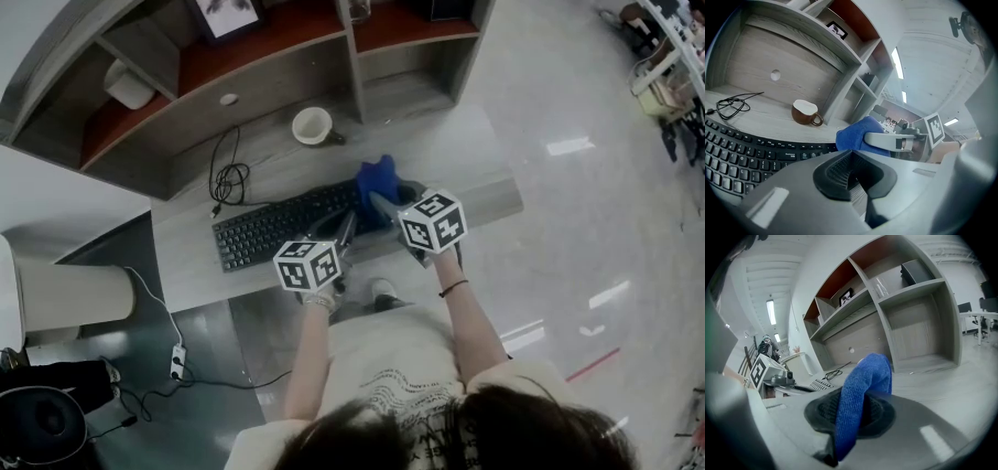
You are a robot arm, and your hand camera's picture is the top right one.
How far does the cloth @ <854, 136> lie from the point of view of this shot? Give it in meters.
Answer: Estimated at 0.141 meters.
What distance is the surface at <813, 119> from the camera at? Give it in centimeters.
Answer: Around 25.0 centimeters.
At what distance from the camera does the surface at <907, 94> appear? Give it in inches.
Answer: Its depth is about 122.5 inches.
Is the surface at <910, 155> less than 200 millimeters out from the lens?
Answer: yep
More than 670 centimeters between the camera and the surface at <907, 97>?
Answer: nope
